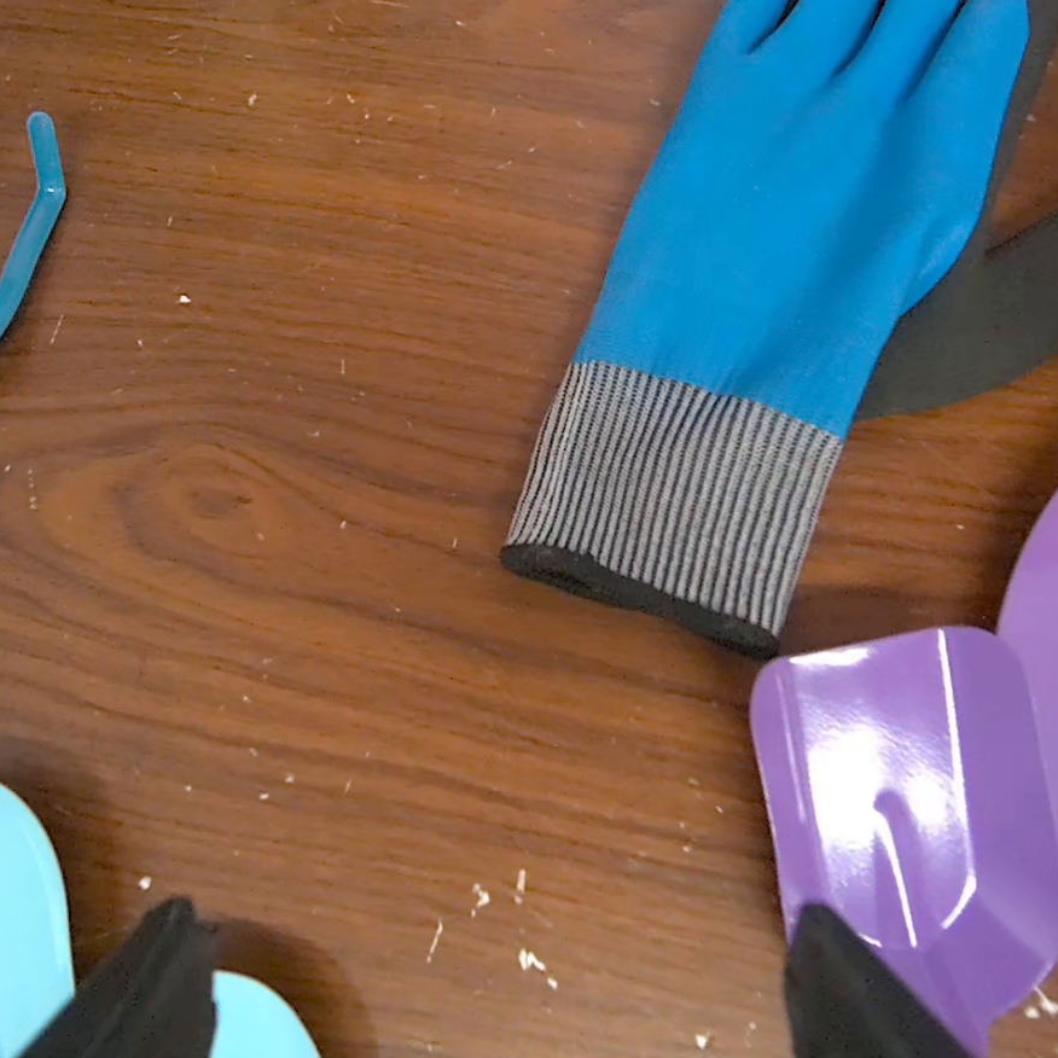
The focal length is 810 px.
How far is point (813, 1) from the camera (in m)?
0.251
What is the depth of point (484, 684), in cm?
22.8
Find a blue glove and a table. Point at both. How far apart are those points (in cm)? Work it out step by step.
Blue glove: pixel (806, 195), depth ≈ 24.1 cm
Table: pixel (263, 486), depth ≈ 24.6 cm
Offset in the image plane ≈ 18.1 cm
Depth offset = 24.6 - 24.1 = 0.5 cm
Straight-line distance = √(offset in the image plane² + depth offset²) = √(18.1² + 0.5²) = 18.1 cm
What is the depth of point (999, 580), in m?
0.227
